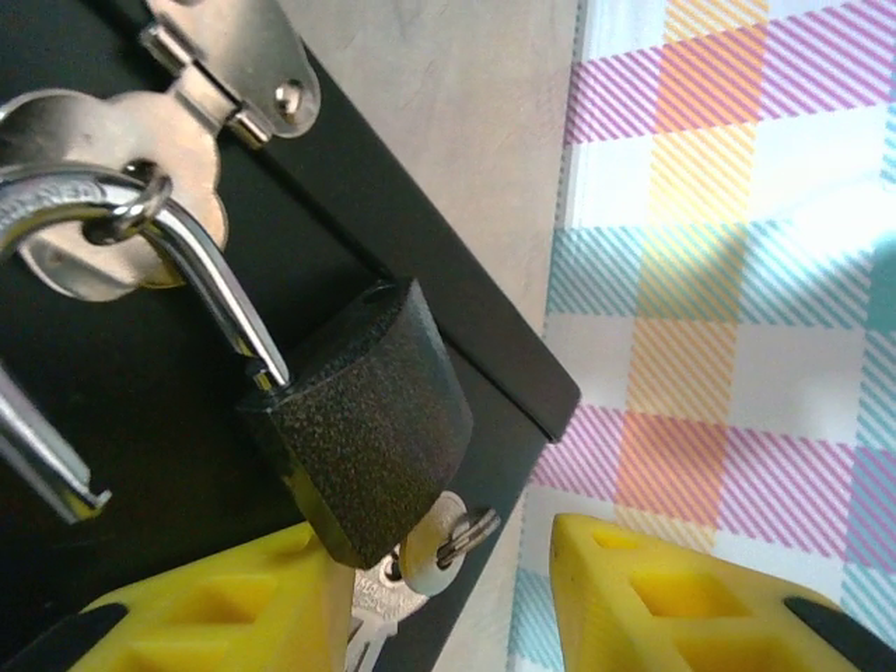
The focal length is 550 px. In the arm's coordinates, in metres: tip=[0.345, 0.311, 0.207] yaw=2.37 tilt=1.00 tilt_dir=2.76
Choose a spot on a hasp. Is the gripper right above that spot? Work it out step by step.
Hasp: at (126, 153)
Where the gripper would land: (21, 397)
Gap right in the picture ≈ -0.039 m, after correcting for the viewing angle (in raw pixels, the point is right of the landing spot)
Gap up in the picture ≈ 0.061 m
Picture right, in the arm's axes = (cos(yaw), sin(yaw)) = (cos(2.37), sin(2.37)) = (-0.717, 0.697)
Picture up, in the arm's axes = (-sin(yaw), cos(yaw)) = (-0.697, -0.717)
Move = gap right × picture right + gap up × picture up = -0.039 × (-0.717, 0.697) + 0.061 × (-0.697, -0.717) = (-0.015, -0.071) m
Goal = tip + move = (0.345, 0.311) + (-0.015, -0.071) = (0.330, 0.240) m
Length of the move = √((-0.015)² + (-0.071)²) = 0.073 m
Lined up (within 0.02 m)? 0.073 ≥ 0.02, so no
